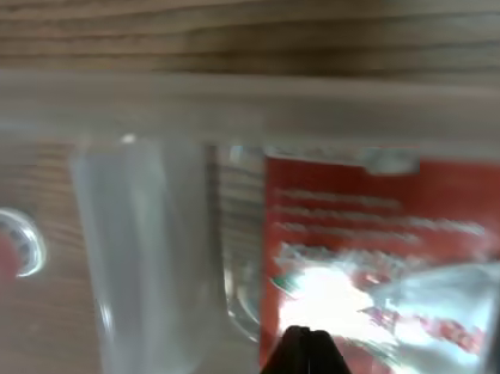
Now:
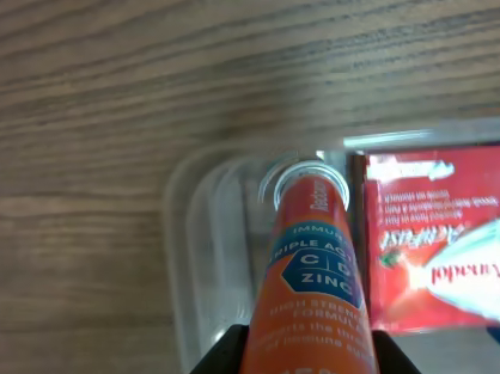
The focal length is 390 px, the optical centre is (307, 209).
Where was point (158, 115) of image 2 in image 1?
[163, 15]
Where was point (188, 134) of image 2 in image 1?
[203, 50]
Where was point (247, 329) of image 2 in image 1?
on the gripper
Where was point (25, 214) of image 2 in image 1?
[3, 132]
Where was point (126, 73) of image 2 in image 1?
out of view
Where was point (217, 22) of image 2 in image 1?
out of view
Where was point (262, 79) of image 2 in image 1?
out of view
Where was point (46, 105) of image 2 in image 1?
out of view
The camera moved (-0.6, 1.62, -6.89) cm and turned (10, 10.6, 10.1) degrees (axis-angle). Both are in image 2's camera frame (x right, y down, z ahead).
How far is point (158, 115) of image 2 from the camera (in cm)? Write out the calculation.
Same point in image 1: (163, 15)
Lens distortion: small
Without the rotation = (163, 15) rotated by (-10, -10.6, -10.1) degrees = (59, 114)
Disparity in x = 59 - 158 = -99 px
Pixels from centre = 59 - 307 = -248 px
Depth = (focal length * move right - pixels from centre * move ahead) / disparity = (390 * (-0.6) - (-248) * (-6.89)) / (-99) = (-234 - 1708.72) / (-99) = -1942.72 / (-99) = 19.6 cm
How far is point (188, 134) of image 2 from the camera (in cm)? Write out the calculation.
Same point in image 1: (203, 50)
Lens distortion: small
Without the rotation = (203, 50) rotated by (-10, -10.6, -10.1) degrees = (107, 143)
Disparity in x = 107 - 188 = -81 px
Pixels from centre = 107 - 307 = -200 px
Depth = (focal length * move right - pixels from centre * move ahead) / disparity = (390 * (-0.6) - (-200) * (-6.89)) / (-81) = (-234 - 1378) / (-81) = -1612 / (-81) = 19.9 cm
